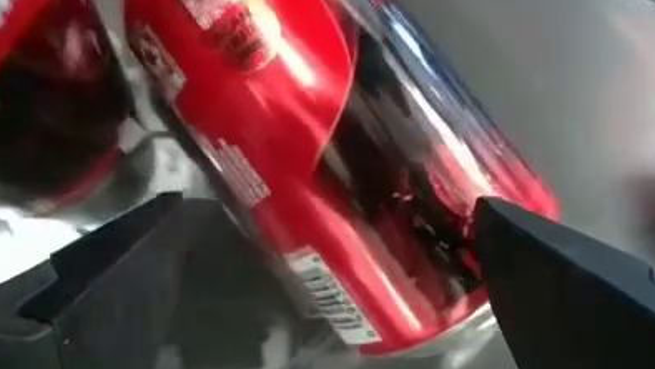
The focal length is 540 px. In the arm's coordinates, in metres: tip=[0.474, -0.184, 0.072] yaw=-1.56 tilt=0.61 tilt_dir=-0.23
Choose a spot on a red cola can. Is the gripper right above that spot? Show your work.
Red cola can: at (354, 147)
Going straight down, the gripper lands at: (326, 225)
Gap right in the image ~ 0.005 m
Gap up in the image ~ 0.016 m
Image right, in the arm's axes = (cos(yaw), sin(yaw)) = (cos(-1.56), sin(-1.56)) = (0.011, -1.000)
Image up, in the arm's axes = (-sin(yaw), cos(yaw)) = (1.000, 0.011)
Move = gap right * image right + gap up * image up = 0.005 * (0.011, -1.000) + 0.016 * (1.000, 0.011) = (0.016, -0.005) m
Target = tip + move = (0.474, -0.184) + (0.016, -0.005) = (0.490, -0.189) m
Distance to move = sqrt(0.016**2 + (-0.005)**2) = 0.017 m
Lined up (within 0.02 m)? 0.017 < 0.02, so yes
